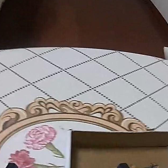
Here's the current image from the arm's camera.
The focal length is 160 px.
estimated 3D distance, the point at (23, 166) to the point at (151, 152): 20.2 centimeters
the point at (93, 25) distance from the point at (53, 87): 97.1 centimeters
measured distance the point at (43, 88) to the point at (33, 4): 123.3 centimeters
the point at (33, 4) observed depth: 123.6 centimeters
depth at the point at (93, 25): 113.5 centimeters
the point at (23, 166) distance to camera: 20.0 centimeters
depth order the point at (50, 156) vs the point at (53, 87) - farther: The point at (53, 87)
